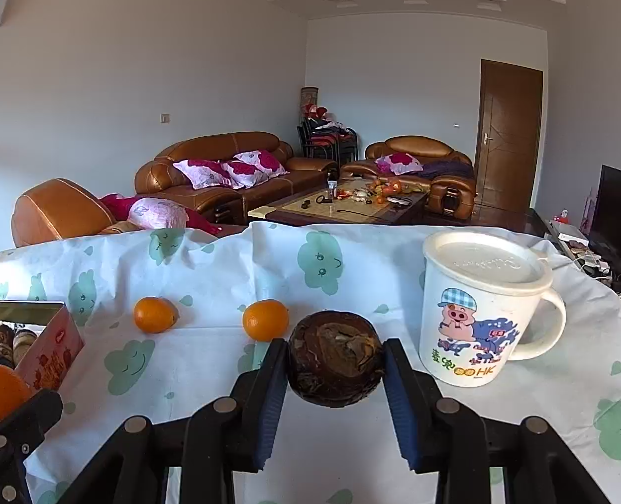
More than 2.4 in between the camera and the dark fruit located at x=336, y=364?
Yep

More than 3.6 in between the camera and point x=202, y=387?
Yep

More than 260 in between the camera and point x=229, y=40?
Nope

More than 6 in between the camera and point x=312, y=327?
Nope

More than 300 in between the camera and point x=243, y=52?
Nope

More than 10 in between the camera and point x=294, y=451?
Nope

